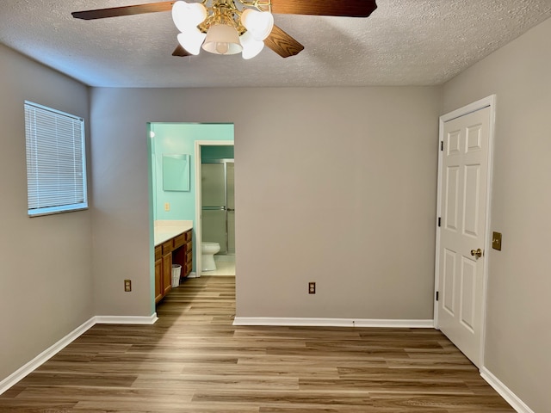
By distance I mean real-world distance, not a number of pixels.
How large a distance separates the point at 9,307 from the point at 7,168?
0.99 metres

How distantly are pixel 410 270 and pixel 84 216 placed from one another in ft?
10.7

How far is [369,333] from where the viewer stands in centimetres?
336

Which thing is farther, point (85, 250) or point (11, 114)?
point (85, 250)

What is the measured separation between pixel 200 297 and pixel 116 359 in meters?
1.52

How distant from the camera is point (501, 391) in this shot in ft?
7.82

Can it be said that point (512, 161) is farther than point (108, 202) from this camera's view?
No

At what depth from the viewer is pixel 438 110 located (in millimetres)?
3344

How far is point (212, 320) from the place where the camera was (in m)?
3.62

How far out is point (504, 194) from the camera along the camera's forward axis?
7.77 ft

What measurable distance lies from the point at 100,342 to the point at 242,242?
1.57 meters

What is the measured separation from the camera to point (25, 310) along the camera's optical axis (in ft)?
8.52

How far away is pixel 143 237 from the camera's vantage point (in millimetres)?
3506

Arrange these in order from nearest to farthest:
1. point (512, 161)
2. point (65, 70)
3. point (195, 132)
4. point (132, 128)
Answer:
point (512, 161)
point (65, 70)
point (132, 128)
point (195, 132)

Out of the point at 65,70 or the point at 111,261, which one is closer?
the point at 65,70

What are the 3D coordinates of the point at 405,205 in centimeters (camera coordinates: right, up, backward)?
(129, 1, -343)

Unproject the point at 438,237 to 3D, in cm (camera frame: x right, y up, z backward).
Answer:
(159, -30, -336)

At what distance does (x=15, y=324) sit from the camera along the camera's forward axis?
2508 mm

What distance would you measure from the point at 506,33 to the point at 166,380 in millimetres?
3295

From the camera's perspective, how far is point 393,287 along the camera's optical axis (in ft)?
11.5

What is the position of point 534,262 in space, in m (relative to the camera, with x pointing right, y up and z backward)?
(1.57, -0.34, -2.10)

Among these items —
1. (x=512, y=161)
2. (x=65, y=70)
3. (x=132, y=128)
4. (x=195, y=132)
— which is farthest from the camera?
(x=195, y=132)

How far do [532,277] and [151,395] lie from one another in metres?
2.59
